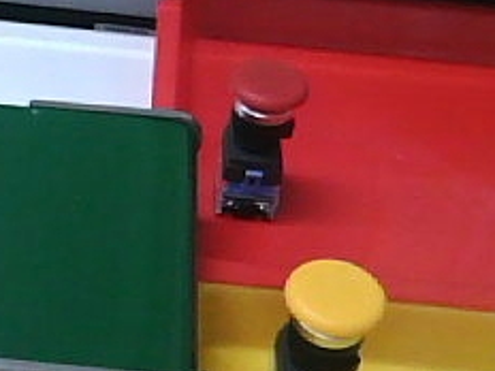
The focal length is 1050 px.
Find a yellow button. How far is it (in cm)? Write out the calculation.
Location: (336, 299)
Endpoints: (300, 264), (368, 332)
Apparent size = √((368 − 300)² + (332 − 264)²) = 96 px
Actual size ≈ 3.7 cm
Distance from the camera = focal length × actual size ÷ apparent size = 1050 × 3.7 ÷ 96 = 40.5 cm
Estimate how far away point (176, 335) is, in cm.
38.4
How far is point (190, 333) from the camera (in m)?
0.387
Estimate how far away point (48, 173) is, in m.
0.444
